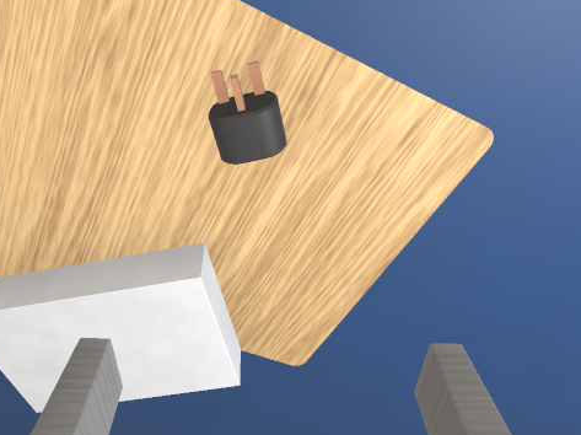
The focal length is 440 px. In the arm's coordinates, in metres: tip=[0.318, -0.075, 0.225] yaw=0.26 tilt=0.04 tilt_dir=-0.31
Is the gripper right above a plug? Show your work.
Plug: pixel (246, 121)
Where the gripper would land: (256, 121)
Error right in the image ≈ -0.005 m
Error up in the image ≈ 0.000 m
Image right, in the arm's axes = (cos(yaw), sin(yaw)) = (cos(0.26), sin(0.26)) = (0.966, 0.257)
Image up, in the arm's axes = (-sin(yaw), cos(yaw)) = (-0.257, 0.966)
Move = error right · image right + error up · image up = -0.005 · (0.966, 0.257) + 0.000 · (-0.257, 0.966) = (-0.005, -0.001) m
Target = tip + move = (0.318, -0.075) + (-0.005, -0.001) = (0.313, -0.076) m
Length of the move = √((-0.005)² + (-0.001)²) = 0.005 m
Lined up (within 0.02 m)? 0.005 < 0.02, so yes
